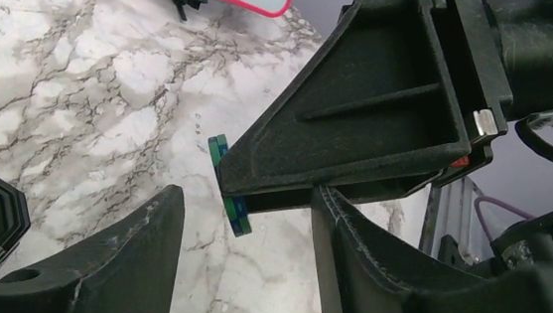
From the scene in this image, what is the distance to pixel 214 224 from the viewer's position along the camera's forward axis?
12.98 inches

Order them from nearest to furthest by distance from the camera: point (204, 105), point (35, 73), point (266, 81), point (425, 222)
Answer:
point (35, 73)
point (204, 105)
point (266, 81)
point (425, 222)

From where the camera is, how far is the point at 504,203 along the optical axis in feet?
2.394

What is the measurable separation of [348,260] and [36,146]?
0.798 feet

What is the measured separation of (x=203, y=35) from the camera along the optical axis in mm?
462

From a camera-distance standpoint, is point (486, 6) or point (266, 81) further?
point (266, 81)

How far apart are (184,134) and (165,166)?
4.3cm

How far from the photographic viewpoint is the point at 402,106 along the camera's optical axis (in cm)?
14.9

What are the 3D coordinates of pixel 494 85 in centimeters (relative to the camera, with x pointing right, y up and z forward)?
(7.4, 2.4, 14.4)

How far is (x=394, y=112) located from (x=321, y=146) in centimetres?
2.9

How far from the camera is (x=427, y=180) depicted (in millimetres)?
172

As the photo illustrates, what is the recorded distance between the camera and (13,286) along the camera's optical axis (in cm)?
6.3

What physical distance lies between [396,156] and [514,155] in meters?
0.665

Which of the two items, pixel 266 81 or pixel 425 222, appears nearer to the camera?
pixel 266 81

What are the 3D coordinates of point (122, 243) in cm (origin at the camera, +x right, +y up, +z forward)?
(-3.3, -1.9, 9.2)

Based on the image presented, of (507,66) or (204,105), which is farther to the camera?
(204,105)

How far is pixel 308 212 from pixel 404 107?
0.901 feet

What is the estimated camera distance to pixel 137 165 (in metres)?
0.310

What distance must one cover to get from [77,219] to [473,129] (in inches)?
8.83

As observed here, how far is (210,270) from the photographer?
304 millimetres

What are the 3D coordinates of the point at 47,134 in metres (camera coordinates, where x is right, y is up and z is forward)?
(-0.149, 0.014, 0.276)

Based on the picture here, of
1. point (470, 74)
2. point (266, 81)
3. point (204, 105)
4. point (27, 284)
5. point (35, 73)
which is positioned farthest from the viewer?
point (266, 81)

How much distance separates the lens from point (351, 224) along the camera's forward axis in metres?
0.105
